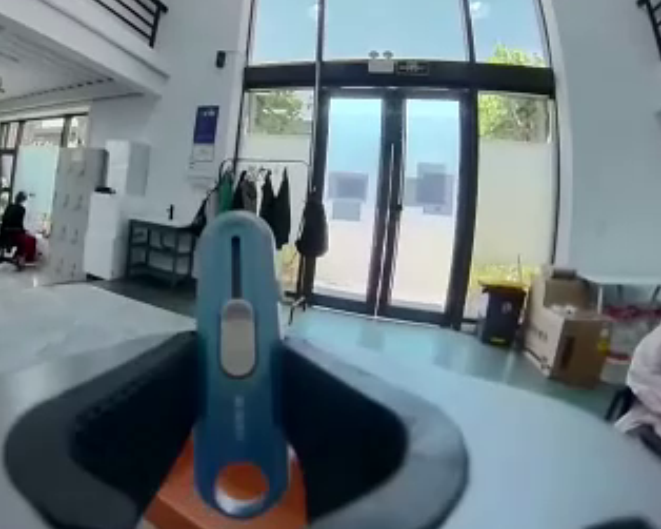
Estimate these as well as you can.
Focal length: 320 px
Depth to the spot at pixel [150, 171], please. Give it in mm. Its depth is about 3102 mm.
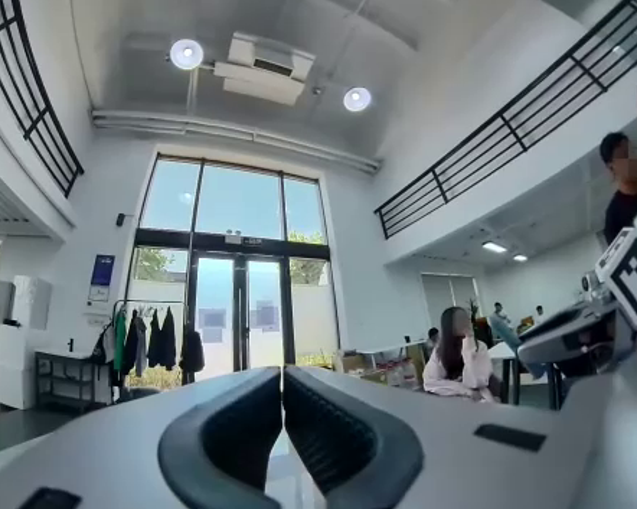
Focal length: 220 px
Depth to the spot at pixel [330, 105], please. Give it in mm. Its depth is about 4238 mm.
